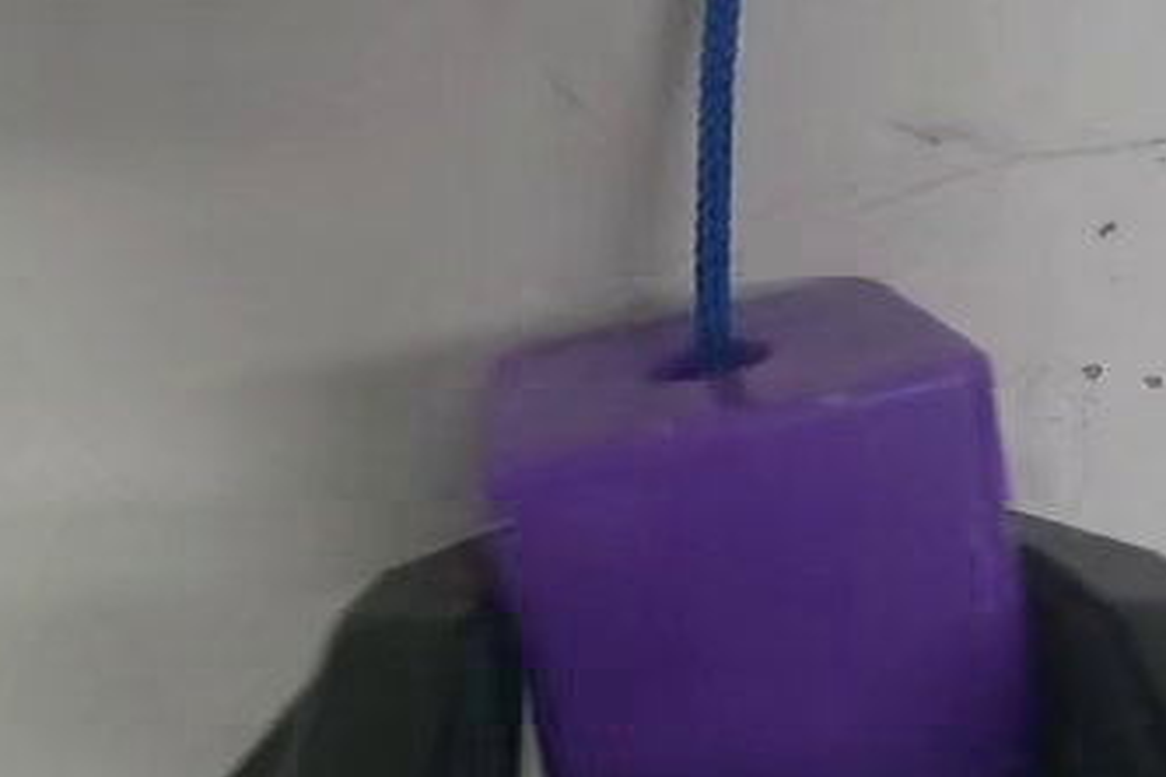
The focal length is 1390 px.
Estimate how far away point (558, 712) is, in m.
0.083
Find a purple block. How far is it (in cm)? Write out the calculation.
Pixel: (761, 575)
Edges: (528, 639), (1007, 536)
Size in the image = sqrt((1007 - 528)^2 + (639 - 536)^2) = 490 px
True size: about 2.9 cm
Depth = focal length * true size / size in the image = 1390 * 2.9 / 490 = 8.2 cm
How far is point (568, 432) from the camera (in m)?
0.082
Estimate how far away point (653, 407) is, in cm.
8.3
